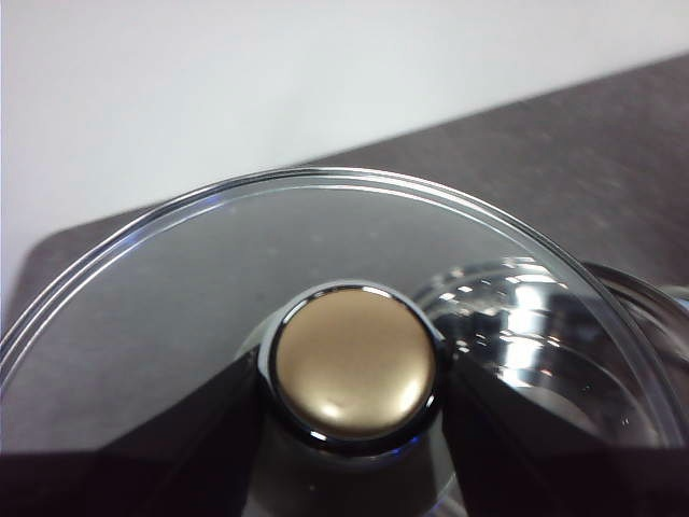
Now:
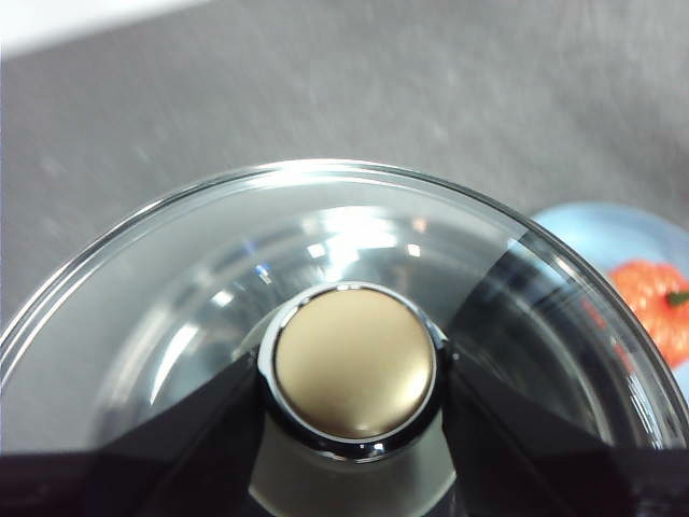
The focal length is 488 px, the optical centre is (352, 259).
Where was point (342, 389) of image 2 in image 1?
moved
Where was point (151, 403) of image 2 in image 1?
hidden
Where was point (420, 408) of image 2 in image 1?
moved
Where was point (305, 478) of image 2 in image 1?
moved
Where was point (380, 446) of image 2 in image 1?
moved
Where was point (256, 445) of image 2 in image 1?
on the gripper
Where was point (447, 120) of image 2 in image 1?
[610, 215]
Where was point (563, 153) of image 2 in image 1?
out of view
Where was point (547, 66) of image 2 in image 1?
out of view
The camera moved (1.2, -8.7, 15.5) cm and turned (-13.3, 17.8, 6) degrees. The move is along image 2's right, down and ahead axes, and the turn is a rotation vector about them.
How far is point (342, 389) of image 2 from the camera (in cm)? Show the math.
In image 1: it moved, so can't triangulate
Estimated depth ≈ 10.1 cm
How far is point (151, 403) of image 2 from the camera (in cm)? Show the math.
In image 1: hidden, so can't triangulate
Estimated depth ≈ 17.4 cm
